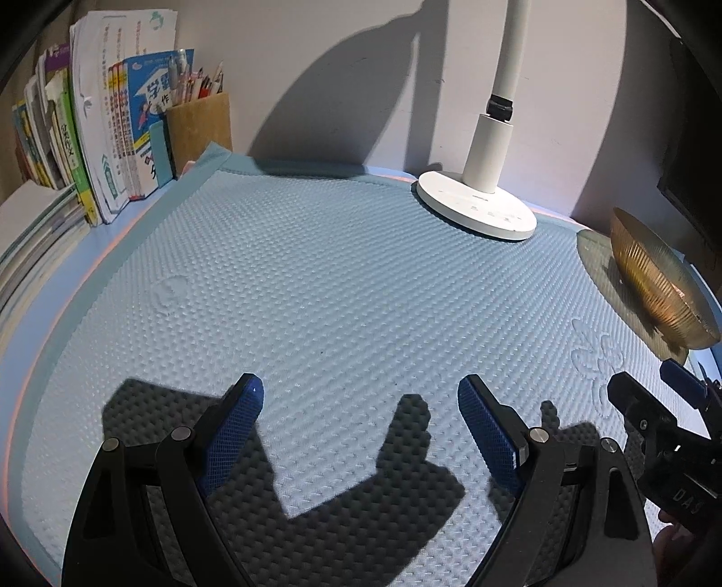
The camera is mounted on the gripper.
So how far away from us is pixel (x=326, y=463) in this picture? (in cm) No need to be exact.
11 cm
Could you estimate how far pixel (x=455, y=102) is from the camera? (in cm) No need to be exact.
30 cm
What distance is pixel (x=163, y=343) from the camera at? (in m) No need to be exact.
0.14 m
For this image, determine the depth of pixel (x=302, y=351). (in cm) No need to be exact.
15 cm
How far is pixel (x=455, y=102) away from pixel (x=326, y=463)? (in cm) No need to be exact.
43 cm
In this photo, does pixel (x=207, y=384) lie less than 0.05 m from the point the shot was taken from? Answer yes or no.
no
